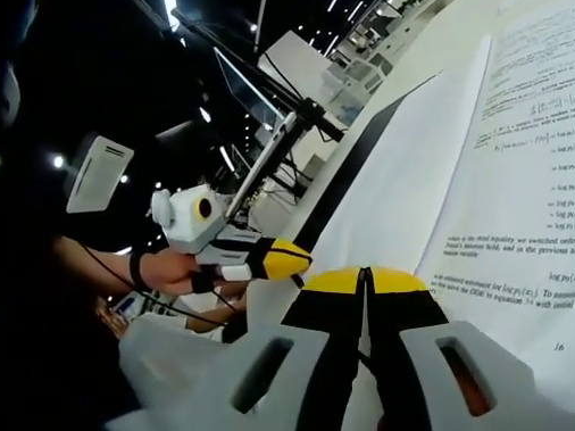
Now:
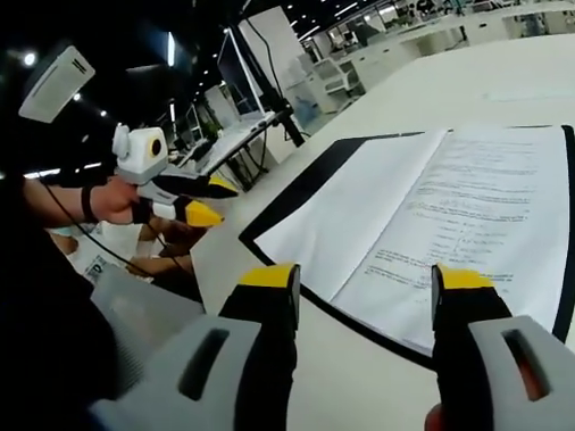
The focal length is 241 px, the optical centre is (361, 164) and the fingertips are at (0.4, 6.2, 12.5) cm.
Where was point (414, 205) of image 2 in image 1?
[490, 135]
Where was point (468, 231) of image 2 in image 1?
out of view
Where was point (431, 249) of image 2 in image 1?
[555, 202]
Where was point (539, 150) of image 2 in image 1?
out of view
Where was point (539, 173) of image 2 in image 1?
out of view
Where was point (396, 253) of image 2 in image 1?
[482, 237]
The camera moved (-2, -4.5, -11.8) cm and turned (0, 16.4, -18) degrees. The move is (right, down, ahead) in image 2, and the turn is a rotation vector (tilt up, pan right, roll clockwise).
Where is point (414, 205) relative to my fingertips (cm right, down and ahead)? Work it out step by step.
In image 1: (490, 135)
Lens distortion: significant, but it mostly cancels in the depth
Without the rotation = (490, 135) rotated by (0, -16.4, 18) degrees = (414, 165)
Disparity in y = 165 - 205 = -40 px
Pixels from centre = 165 - 164 = 1 px
Depth = (focal length * move down - pixels from centre * move ahead) / disparity = (241 * (-4.5) - 1 * (-11.8)) / (-40) = (-1084.5 - (-11.8)) / (-40) = -1072.7 / (-40) = 26.8 cm
Right of the camera: about 6.0 cm
Down from the camera: about 4.7 cm
Offset = (right, down, depth) - fingertips = (6.0, 4.7, 26.8) - (0.4, 6.2, 12.5) = (5.6, -1.5, 14.3) cm
Between the fingers? no
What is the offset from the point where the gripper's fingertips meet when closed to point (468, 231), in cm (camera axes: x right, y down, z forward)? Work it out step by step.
In image 1: out of view, so can't triangulate
Depth by eye: about 19.9 cm
Right of the camera: about 9.8 cm
Down from the camera: about 6.1 cm
Offset = (right, down, depth) - fingertips = (9.8, 6.1, 19.9) - (0.4, 6.2, 12.5) = (9.4, -0.1, 7.4) cm
Between the fingers? no
